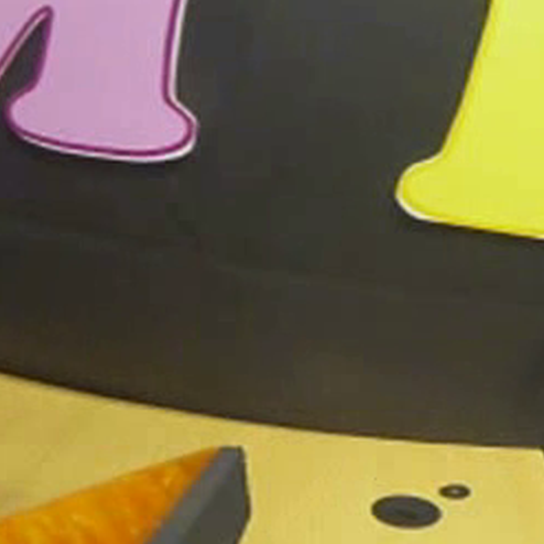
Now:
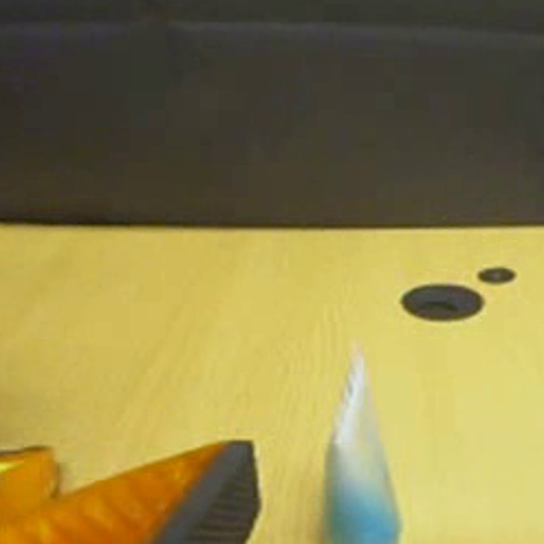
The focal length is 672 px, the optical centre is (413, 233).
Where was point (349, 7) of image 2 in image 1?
[370, 267]
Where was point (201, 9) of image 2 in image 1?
[238, 241]
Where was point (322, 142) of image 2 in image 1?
[323, 368]
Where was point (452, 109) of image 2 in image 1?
[441, 356]
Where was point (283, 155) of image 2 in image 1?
[287, 373]
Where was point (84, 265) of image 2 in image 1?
[103, 443]
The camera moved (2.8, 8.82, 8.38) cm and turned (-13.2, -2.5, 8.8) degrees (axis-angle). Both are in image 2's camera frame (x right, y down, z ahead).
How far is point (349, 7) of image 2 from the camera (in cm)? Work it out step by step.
Same point in image 1: (370, 267)
Lens distortion: too large to triangulate
Depth by eye ≈ 44.6 cm
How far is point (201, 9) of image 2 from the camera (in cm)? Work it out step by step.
Same point in image 1: (238, 241)
Lens distortion: too large to triangulate
Depth by eye ≈ 43.4 cm
